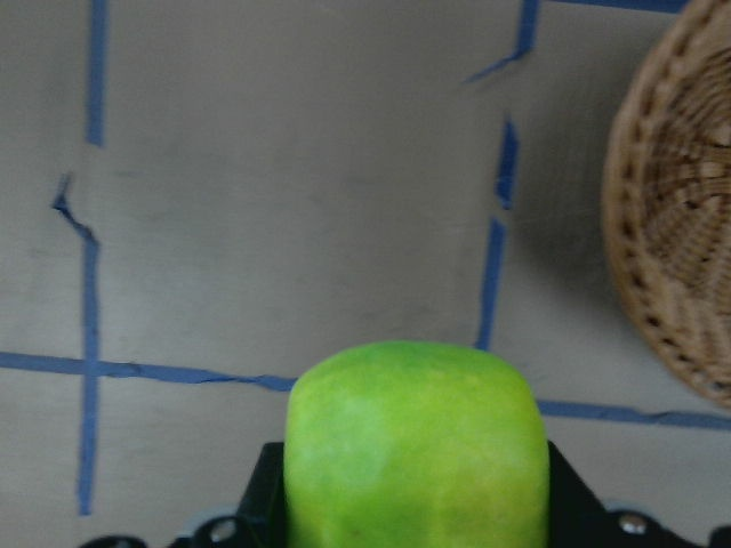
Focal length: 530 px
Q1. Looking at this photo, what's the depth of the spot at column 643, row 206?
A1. I'd say 11.7 in.

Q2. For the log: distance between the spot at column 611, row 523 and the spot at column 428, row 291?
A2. Close to 8.2 in.

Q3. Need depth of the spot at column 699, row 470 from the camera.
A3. 13.1 in or so.

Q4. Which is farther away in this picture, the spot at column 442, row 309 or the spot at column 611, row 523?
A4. I think the spot at column 442, row 309.

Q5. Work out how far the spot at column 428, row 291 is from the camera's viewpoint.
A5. Its depth is about 12.4 in.

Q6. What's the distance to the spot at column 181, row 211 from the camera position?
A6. Roughly 12.1 in from the viewpoint.

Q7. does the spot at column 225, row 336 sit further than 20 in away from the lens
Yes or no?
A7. No.

